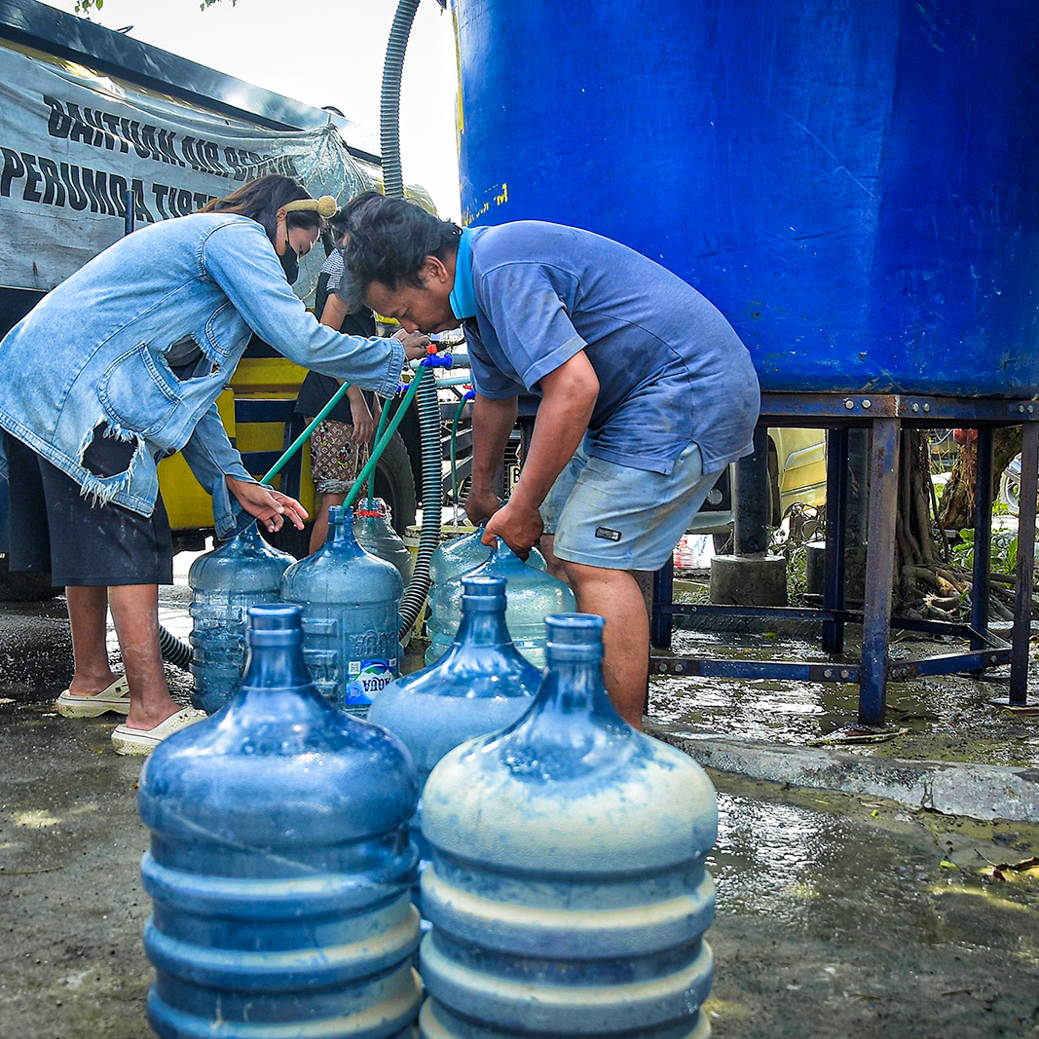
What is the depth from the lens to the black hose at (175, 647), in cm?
401.2
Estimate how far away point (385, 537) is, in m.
4.75
